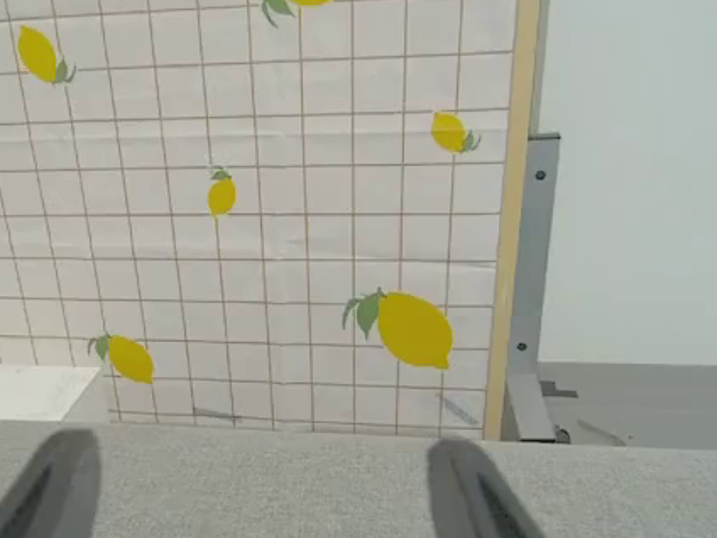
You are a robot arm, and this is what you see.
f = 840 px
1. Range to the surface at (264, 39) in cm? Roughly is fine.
82
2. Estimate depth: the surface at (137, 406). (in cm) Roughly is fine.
96
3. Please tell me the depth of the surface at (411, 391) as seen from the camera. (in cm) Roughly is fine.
93
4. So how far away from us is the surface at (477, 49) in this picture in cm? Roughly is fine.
81
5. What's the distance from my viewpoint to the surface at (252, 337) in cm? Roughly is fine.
93
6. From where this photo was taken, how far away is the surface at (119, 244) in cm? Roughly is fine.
90
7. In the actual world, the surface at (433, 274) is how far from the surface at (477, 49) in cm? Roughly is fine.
22
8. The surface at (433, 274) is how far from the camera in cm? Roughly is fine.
88
